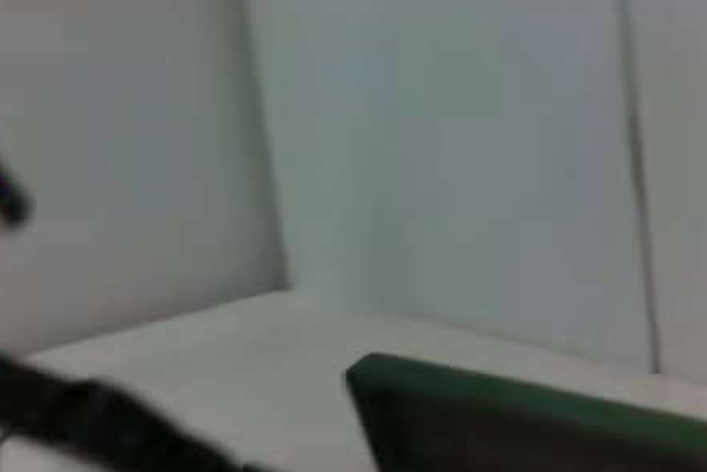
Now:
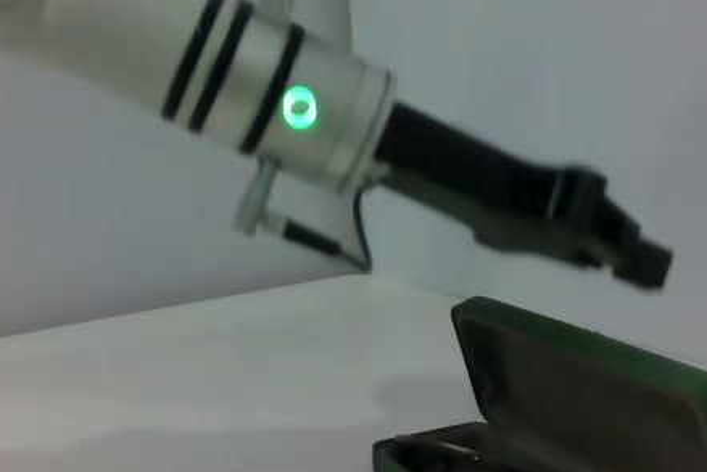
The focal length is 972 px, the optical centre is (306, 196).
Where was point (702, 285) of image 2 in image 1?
[617, 287]
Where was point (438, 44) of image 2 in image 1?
[338, 54]
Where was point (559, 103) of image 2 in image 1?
[462, 109]
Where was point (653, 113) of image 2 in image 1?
[554, 114]
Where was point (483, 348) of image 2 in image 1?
[386, 388]
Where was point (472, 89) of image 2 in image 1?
[375, 98]
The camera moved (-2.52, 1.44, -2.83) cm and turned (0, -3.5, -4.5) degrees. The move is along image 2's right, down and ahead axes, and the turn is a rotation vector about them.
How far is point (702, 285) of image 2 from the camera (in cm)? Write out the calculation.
Match in image 1: (617, 287)
Lens distortion: small
Corrected for the turn = (617, 287) rotated by (0, 3.5, 4.5) degrees = (675, 316)
Disparity in y = 316 − 285 = 31 px
Pixels from centre = 316 − 196 = 120 px
Depth = (focal length × move down − pixels from centre × move ahead) ÷ disparity = (972 × 1.44 − 120 × (-2.83)) ÷ 31 = (1399.68 − (-339.6)) ÷ 31 = 1739.28 ÷ 31 = 56.1 cm
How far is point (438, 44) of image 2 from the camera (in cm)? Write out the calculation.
Match in image 1: (338, 54)
Lens distortion: small
Corrected for the turn = (338, 54) rotated by (0, 3.5, 4.5) degrees = (409, 59)
Disparity in x = 409 − 438 = -29 px
Pixels from centre = 409 − 306 = 103 px
Depth = (focal length × move right − pixels from centre × move ahead) ÷ disparity = (972 × (-2.52) − 103 × (-2.83)) ÷ (-29) = (-2449.44 − (-291.49)) ÷ (-29) = -2157.95 ÷ (-29) = 74.4 cm
